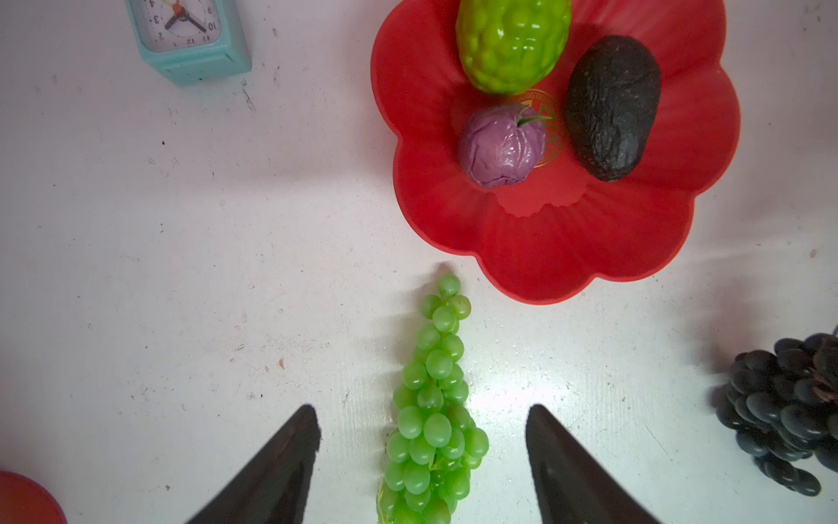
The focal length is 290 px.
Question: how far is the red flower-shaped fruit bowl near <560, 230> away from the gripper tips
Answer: 0.20 metres

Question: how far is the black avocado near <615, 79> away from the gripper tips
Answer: 0.23 metres

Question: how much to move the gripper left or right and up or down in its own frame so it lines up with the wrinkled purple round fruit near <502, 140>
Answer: right: 0.05 metres and up: 0.07 metres

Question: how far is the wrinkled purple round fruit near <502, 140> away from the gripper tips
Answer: 0.16 metres

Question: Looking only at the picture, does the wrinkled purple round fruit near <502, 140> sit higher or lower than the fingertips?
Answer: higher

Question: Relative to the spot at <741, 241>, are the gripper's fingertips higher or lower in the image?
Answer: lower

